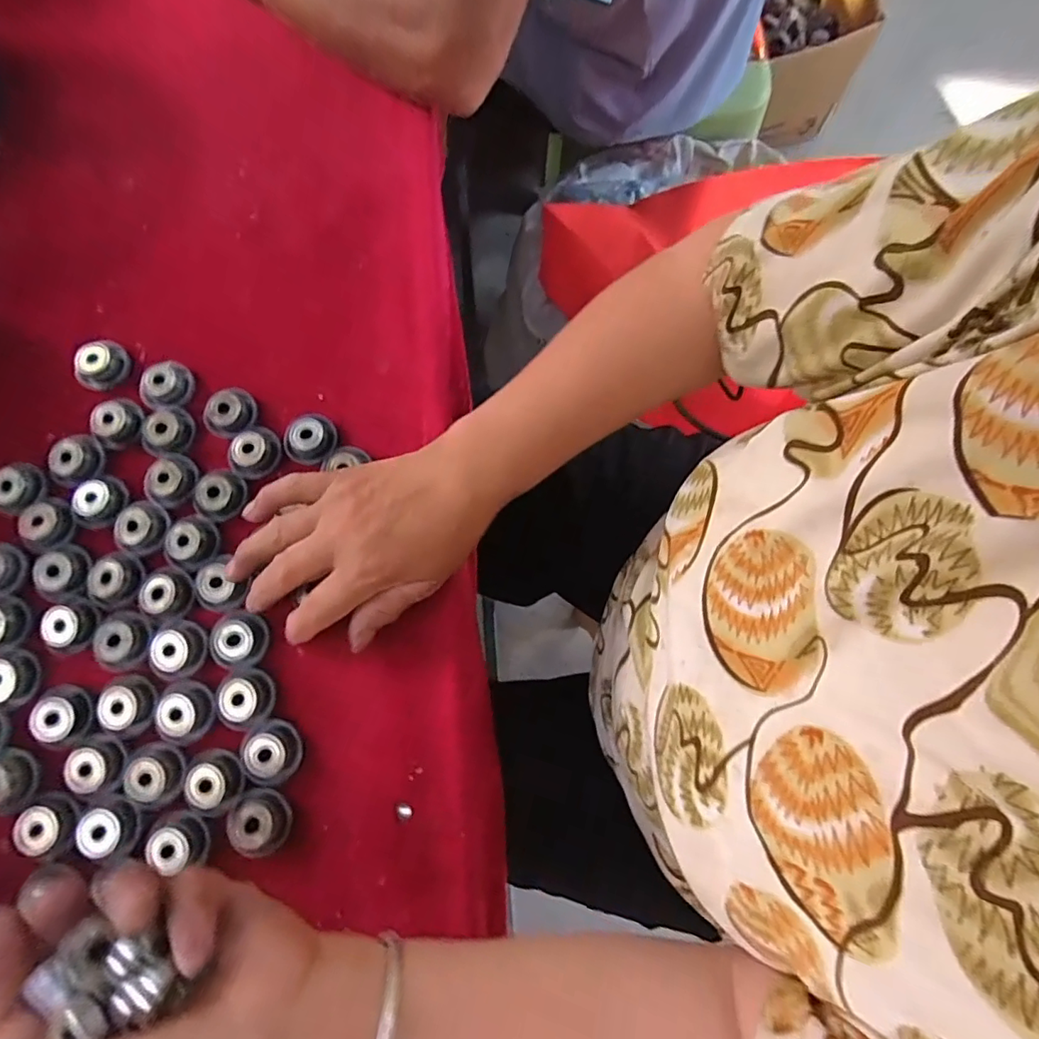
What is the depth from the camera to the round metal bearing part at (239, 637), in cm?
31.8
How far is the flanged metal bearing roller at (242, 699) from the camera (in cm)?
31.1
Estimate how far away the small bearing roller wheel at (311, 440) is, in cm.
35.0
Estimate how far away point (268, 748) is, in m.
0.299
